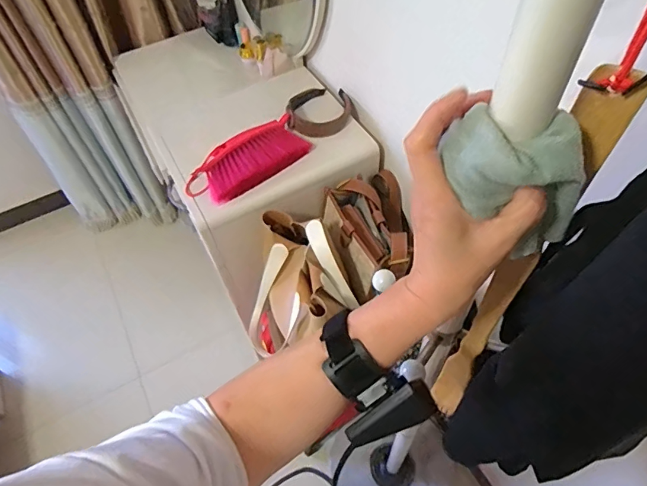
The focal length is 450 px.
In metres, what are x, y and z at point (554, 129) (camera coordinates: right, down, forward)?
(0.137, -0.067, 0.269)

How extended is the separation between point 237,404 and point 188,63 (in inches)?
47.37

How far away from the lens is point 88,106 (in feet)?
4.730

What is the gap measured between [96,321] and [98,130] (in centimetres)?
93.7

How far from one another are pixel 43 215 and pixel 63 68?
2.457 feet

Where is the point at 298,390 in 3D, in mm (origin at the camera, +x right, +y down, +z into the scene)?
(-19, 111, 341)

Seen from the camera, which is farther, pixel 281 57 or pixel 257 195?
pixel 281 57

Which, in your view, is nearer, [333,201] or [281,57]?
[333,201]

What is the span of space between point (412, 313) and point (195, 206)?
2.182ft

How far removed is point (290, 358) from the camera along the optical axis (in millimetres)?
355

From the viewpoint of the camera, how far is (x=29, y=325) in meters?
2.000

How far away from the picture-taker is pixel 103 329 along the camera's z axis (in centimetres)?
205.5

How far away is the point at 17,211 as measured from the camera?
6.025ft

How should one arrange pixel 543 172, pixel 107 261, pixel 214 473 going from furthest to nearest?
1. pixel 107 261
2. pixel 214 473
3. pixel 543 172

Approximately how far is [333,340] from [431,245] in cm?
10.2

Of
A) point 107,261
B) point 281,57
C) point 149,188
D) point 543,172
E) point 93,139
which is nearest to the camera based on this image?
point 543,172

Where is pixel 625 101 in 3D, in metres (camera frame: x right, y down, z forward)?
(0.185, -0.087, 0.278)

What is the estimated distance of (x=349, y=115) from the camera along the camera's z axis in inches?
37.58

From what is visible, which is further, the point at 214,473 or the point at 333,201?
the point at 333,201

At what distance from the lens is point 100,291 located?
2.000m

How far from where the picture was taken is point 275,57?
1.086m

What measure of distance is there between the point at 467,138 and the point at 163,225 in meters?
1.736

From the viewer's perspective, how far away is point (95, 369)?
2.068 m
